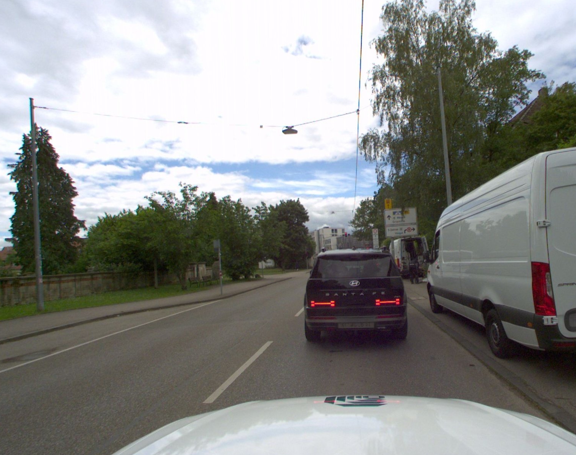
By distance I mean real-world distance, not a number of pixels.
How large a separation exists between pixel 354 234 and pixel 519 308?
196 feet

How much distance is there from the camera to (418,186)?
20.0 meters

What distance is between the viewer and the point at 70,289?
22698 mm

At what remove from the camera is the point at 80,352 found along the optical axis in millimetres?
8125

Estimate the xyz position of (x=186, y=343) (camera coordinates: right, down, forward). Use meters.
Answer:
(-1.92, 2.26, 7.55)

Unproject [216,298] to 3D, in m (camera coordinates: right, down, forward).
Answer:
(-3.31, 3.48, 18.73)

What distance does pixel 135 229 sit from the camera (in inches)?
1046

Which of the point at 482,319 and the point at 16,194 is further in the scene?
the point at 16,194

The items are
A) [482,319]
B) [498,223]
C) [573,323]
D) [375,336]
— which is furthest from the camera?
[375,336]

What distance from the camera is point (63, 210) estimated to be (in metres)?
50.0

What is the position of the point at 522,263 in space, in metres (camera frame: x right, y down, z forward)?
(2.71, 0.40, 3.85)

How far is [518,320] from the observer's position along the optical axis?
4.00m

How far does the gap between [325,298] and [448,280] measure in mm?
2883

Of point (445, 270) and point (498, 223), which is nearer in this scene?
point (498, 223)

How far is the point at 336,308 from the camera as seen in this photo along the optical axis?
6056 mm

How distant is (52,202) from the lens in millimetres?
50325

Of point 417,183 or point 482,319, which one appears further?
point 417,183

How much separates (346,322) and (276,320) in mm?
3623

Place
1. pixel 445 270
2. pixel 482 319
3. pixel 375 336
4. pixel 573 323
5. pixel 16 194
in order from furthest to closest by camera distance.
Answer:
pixel 16 194 > pixel 445 270 > pixel 375 336 > pixel 482 319 > pixel 573 323

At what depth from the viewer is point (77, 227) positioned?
52855 millimetres

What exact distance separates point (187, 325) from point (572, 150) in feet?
31.0

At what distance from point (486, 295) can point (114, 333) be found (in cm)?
922

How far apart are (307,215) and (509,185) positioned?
5598 centimetres
